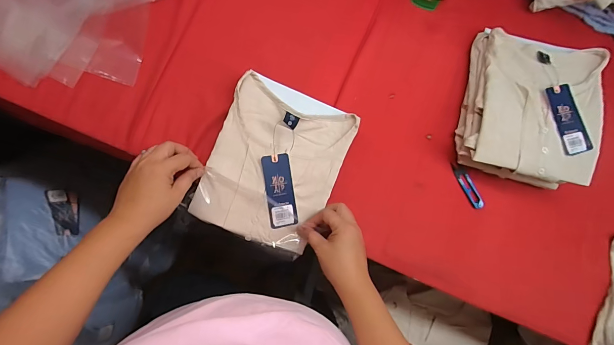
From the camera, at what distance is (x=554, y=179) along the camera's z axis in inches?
21.31

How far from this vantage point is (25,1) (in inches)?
20.04

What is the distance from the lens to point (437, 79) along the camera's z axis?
24.09 inches

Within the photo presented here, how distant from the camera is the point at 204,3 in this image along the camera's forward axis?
55.3 cm

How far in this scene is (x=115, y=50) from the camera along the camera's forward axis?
0.53 meters

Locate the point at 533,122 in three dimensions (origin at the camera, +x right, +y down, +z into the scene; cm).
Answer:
(38.6, -8.6, 54.3)

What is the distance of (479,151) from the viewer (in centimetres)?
55.1

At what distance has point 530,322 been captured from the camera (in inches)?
25.72

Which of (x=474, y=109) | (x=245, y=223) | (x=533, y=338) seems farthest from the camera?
(x=533, y=338)

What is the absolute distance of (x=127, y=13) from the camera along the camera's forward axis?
515 millimetres

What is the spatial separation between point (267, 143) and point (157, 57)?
23.6 centimetres

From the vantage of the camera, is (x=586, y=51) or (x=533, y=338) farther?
(x=533, y=338)

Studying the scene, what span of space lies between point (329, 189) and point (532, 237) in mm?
449

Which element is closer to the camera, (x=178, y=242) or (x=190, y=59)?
(x=190, y=59)

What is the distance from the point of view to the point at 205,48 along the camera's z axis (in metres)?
0.55

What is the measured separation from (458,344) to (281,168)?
2.210ft

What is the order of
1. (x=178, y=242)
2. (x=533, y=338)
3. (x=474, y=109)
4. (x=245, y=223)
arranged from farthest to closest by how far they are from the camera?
1. (x=178, y=242)
2. (x=533, y=338)
3. (x=474, y=109)
4. (x=245, y=223)

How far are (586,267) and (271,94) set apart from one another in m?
0.73

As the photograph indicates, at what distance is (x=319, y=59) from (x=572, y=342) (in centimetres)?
75.3

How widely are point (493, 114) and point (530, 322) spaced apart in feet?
1.44

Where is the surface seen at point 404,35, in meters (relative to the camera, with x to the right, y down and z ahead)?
(0.186, -0.261, 0.610)

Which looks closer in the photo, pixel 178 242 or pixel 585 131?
pixel 585 131

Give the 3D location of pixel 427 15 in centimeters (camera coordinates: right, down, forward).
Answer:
(23.2, -30.3, 61.8)
